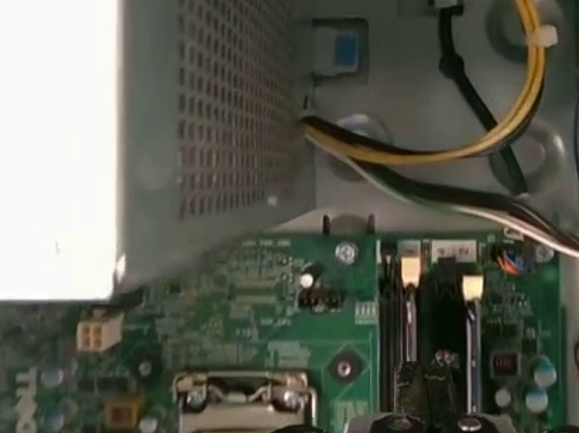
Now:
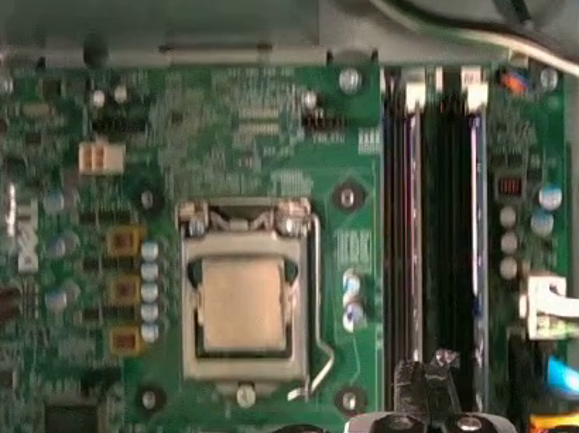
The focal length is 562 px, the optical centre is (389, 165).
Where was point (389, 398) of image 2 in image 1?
out of view
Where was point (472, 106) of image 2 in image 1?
[467, 295]
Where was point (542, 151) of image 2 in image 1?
[538, 324]
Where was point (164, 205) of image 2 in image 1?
[162, 371]
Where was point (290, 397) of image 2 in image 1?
out of view
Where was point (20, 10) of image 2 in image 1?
hidden
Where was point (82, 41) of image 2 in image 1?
hidden
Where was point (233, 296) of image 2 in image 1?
out of view
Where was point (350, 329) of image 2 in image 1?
out of view
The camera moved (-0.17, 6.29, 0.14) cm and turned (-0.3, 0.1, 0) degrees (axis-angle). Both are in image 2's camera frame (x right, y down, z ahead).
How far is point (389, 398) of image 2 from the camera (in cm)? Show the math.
Same point in image 1: out of view, so can't triangulate
Depth ≈ 20.5 cm
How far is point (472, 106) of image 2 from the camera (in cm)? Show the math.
Same point in image 1: (467, 295)
Lens distortion: small
Without the rotation = (467, 295) rotated by (0.3, -0.1, 0) degrees = (466, 292)
Disparity in y = 292 - 106 = 186 px
Pixels from centre = 292 - 165 = 127 px
Depth = (focal length × move down - pixels from centre × move ahead) / disparity = (562 × 6.29 - 127 × 0.14) / 186 = (3534.98 - 17.78) / 186 = 3517.2 / 186 = 18.9 cm
